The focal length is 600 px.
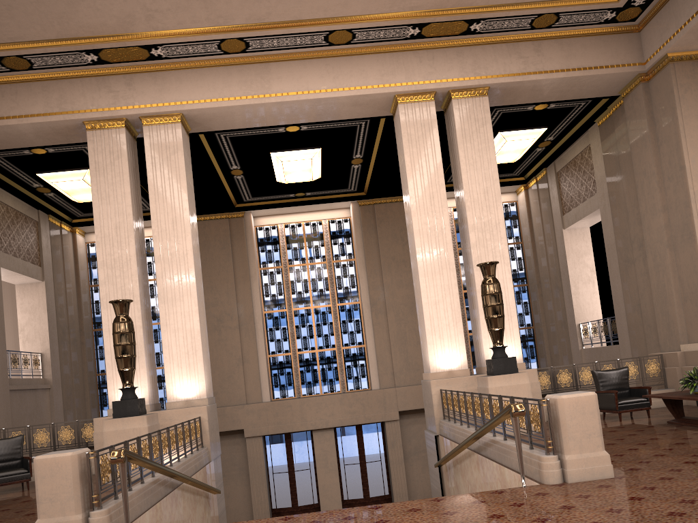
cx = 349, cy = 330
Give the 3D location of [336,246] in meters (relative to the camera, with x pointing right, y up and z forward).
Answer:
(-0.39, 2.60, 18.52)

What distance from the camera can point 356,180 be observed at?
16519 millimetres

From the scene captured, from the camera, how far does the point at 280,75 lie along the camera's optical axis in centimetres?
1108

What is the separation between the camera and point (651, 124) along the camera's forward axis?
37.8 ft

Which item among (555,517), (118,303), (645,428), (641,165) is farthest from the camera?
(641,165)

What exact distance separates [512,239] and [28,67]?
44.8 feet

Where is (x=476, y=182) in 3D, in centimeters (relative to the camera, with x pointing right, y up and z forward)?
(240, 279, 1127)

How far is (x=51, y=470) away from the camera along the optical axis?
17.7 ft

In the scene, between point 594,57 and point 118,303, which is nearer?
point 118,303

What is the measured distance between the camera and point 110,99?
10.9 m

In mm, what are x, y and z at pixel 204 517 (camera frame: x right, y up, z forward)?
(-2246, -2914, 9358)

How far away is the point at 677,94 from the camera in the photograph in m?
10.9

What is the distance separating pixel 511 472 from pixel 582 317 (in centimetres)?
1070

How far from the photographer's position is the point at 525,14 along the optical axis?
35.0 ft

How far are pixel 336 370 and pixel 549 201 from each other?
25.6 feet

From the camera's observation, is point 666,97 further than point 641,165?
No

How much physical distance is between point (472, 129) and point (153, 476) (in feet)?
27.4

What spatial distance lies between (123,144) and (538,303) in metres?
12.4

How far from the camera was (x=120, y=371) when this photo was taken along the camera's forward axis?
368 inches

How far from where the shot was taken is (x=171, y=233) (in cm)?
1093

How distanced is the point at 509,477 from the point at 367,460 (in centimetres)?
1121

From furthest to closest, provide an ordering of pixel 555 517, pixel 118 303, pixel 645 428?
pixel 118 303 > pixel 645 428 > pixel 555 517
